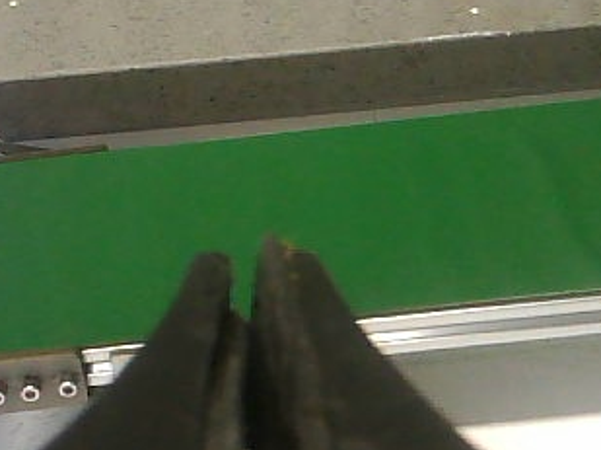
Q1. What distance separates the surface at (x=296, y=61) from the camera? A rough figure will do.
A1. approx. 54 cm

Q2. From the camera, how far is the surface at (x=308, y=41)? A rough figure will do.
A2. approx. 54 cm

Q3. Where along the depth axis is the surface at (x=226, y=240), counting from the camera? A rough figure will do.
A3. approx. 44 cm

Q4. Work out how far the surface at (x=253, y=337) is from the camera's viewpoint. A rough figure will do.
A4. approx. 12 cm

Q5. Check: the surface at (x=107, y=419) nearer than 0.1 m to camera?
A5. yep

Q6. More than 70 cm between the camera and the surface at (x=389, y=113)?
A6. nope

